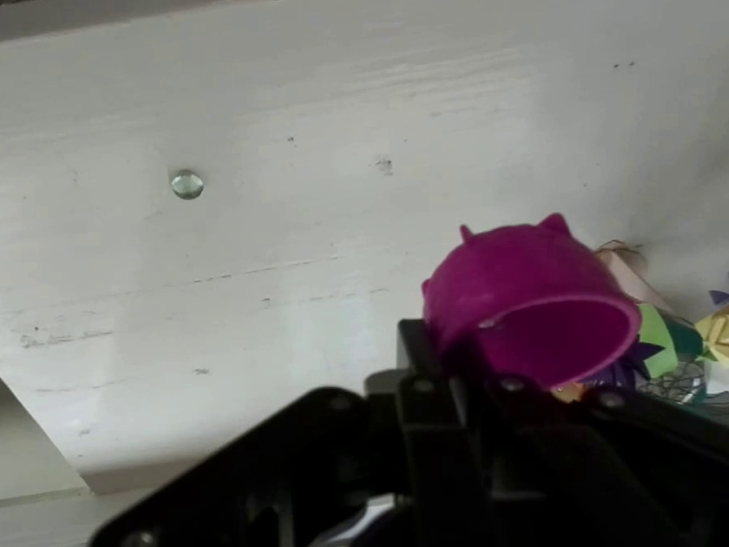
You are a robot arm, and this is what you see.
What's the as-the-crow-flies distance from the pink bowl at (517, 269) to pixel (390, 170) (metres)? 0.242 metres.
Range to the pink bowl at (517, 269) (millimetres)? 155 millimetres.
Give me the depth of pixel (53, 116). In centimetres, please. 32.9 centimetres.
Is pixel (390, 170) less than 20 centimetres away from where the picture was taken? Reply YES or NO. NO.
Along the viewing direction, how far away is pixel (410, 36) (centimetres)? 33.1 centimetres.
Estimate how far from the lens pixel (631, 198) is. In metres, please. 0.434 metres.
